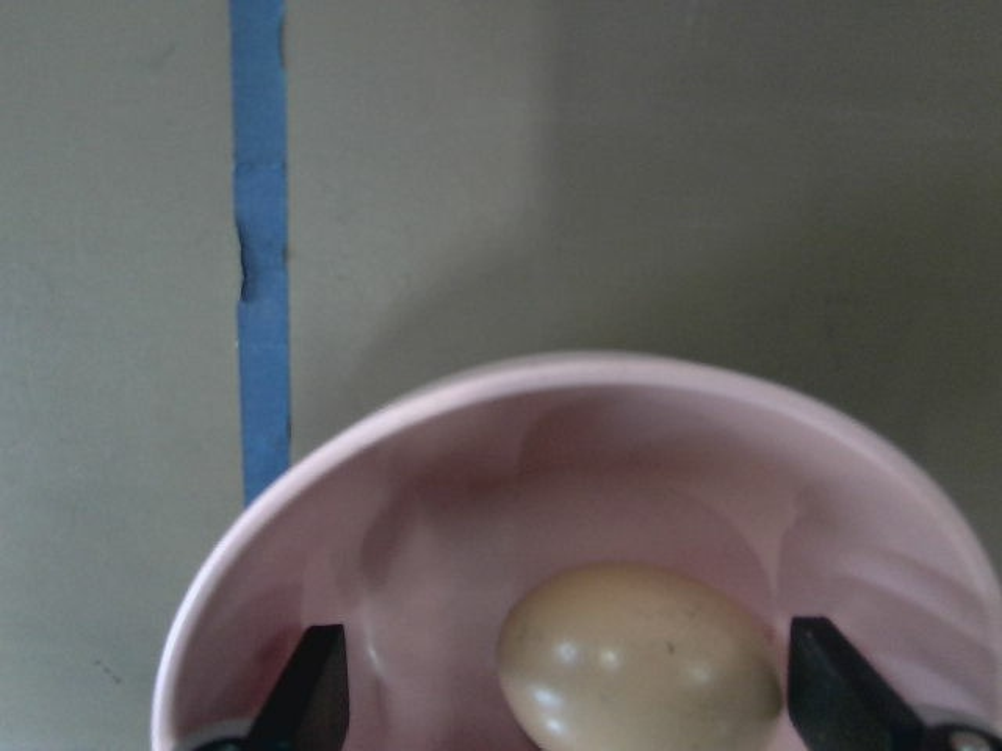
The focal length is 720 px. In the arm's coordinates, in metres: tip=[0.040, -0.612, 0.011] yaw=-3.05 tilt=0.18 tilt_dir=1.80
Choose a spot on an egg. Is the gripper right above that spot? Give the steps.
Egg: at (623, 656)
Spot straight below the gripper: (561, 637)
Error right in the image: about 0.010 m
Error up in the image: about 0.010 m, after correcting for the viewing angle (in raw pixels, the point is below the landing spot)
Image right, in the arm's axes = (cos(yaw), sin(yaw)) = (cos(-3.05), sin(-3.05)) = (-0.996, -0.091)
Image up, in the arm's axes = (-sin(yaw), cos(yaw)) = (0.091, -0.996)
Move = error right * image right + error up * image up = 0.010 * (-0.996, -0.091) + 0.010 * (0.091, -0.996) = (-0.009, -0.011) m
Goal = tip + move = (0.040, -0.612) + (-0.009, -0.011) = (0.031, -0.623) m
Length of the move = sqrt((-0.009)^2 + (-0.011)^2) = 0.014 m
Lined up (within 0.02 m)? 0.014 < 0.02, so yes
